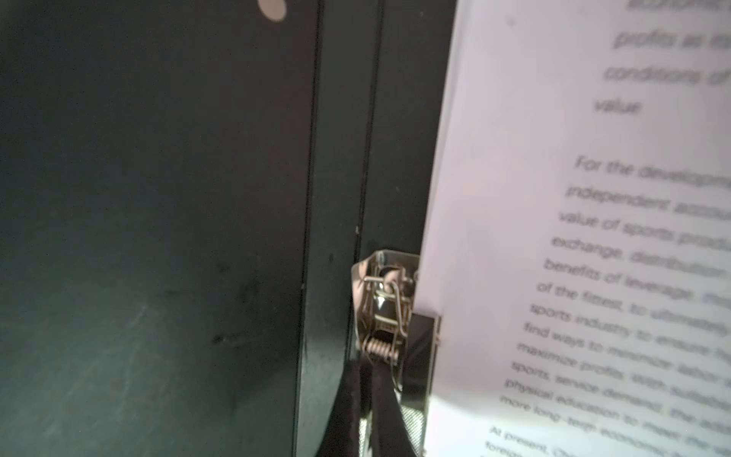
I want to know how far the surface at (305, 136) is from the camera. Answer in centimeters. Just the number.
8.8

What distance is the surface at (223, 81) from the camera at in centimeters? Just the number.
7.7

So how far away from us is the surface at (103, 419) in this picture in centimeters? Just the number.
8.3

